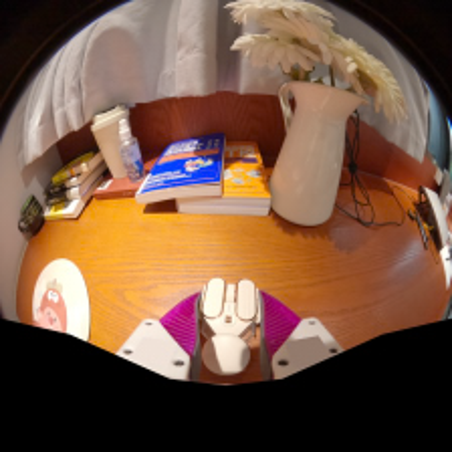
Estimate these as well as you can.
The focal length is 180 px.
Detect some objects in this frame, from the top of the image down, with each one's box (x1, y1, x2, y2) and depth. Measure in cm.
white pitcher vase: [270, 81, 365, 226], 22.1 cm
white paper cup: [91, 105, 129, 178], 23.5 cm
clear spray bottle: [119, 119, 145, 182], 28.7 cm
blue book: [135, 133, 226, 204], 28.9 cm
yellow book: [176, 141, 270, 216], 27.0 cm
orange book: [222, 141, 270, 204], 31.8 cm
red book: [93, 159, 155, 200], 32.3 cm

